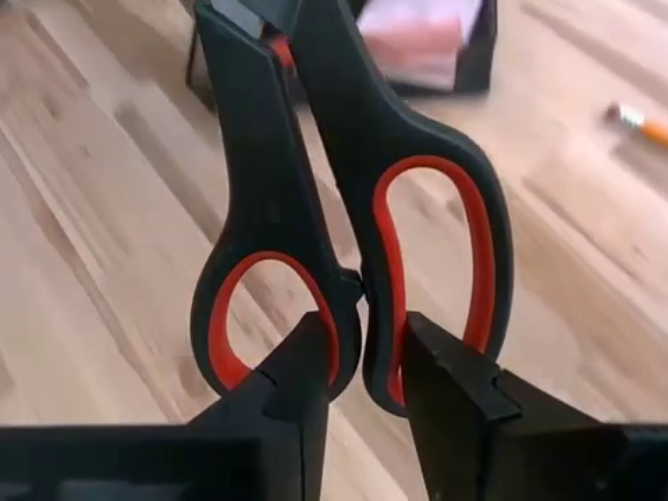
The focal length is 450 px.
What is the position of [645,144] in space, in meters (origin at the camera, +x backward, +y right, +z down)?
(-0.268, 0.184, -0.063)

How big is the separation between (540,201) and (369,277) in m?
0.21

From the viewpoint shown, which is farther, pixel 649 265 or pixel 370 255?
pixel 649 265

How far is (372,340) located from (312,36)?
0.215 ft

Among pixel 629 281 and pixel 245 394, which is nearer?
pixel 245 394

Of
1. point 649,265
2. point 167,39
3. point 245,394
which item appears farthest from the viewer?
point 167,39

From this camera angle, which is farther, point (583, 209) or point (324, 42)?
point (583, 209)

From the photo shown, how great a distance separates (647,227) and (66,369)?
0.39 meters

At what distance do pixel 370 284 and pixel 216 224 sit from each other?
0.778 ft

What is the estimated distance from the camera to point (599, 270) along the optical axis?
0.845ft

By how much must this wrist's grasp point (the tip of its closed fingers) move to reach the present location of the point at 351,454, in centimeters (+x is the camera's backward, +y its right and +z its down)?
(-15.5, 0.1, 10.1)

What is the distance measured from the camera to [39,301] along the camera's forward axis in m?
0.34

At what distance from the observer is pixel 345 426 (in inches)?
10.55

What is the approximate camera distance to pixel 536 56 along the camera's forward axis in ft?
0.97

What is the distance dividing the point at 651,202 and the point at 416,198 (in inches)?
5.25

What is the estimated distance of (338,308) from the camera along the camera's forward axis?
0.10 meters

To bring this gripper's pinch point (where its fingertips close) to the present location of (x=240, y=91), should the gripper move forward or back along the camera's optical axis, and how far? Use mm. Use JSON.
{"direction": "back", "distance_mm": 20}

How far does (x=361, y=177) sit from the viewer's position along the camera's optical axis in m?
0.10

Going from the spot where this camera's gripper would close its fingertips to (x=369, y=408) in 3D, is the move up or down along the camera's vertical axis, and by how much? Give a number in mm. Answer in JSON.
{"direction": "down", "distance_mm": 75}

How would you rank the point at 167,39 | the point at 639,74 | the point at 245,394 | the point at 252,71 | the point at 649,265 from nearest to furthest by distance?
the point at 245,394 < the point at 252,71 < the point at 649,265 < the point at 639,74 < the point at 167,39

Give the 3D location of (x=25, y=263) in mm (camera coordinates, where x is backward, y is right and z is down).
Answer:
(-349, -242, 10)

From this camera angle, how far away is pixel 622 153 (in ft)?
0.88

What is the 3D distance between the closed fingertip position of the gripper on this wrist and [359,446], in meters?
0.18

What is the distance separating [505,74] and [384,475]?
0.855ft

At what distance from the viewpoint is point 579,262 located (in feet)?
0.86

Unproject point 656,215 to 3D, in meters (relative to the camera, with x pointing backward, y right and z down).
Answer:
(-0.258, 0.183, -0.020)

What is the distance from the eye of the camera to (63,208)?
13.97 inches
